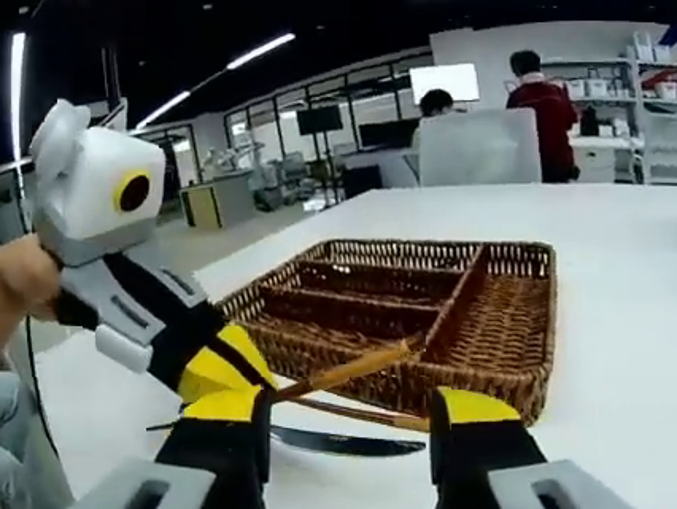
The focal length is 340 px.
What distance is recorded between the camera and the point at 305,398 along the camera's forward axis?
277 millimetres

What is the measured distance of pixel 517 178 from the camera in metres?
0.973

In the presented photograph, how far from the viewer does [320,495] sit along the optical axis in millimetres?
174

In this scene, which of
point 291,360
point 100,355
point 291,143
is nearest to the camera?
point 291,360

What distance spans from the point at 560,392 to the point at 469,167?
0.998 meters

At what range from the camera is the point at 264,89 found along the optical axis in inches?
207.98

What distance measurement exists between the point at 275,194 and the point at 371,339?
205.83 inches

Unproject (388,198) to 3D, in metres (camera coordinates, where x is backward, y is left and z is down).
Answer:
(-1.078, -0.163, -0.184)

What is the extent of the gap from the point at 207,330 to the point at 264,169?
5.587 metres

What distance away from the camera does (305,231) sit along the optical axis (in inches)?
33.24

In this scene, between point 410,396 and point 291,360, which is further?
point 291,360

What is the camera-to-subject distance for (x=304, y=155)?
5.496m

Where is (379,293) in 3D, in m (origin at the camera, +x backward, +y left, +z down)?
(-0.432, -0.052, 0.050)

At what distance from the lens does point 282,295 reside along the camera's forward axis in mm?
405

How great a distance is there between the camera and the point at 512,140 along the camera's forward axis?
96.3 centimetres

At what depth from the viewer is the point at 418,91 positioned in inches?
109.77

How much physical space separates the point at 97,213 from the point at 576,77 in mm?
5364

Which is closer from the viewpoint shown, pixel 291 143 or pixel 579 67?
pixel 579 67

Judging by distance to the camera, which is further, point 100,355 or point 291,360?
point 100,355

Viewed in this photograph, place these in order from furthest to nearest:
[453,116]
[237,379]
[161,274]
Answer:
[453,116] → [161,274] → [237,379]

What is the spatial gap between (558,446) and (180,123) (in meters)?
6.612

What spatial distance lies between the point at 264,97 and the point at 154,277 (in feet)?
19.744

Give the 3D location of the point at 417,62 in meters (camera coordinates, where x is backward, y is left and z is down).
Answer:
(-4.867, -1.307, -3.192)
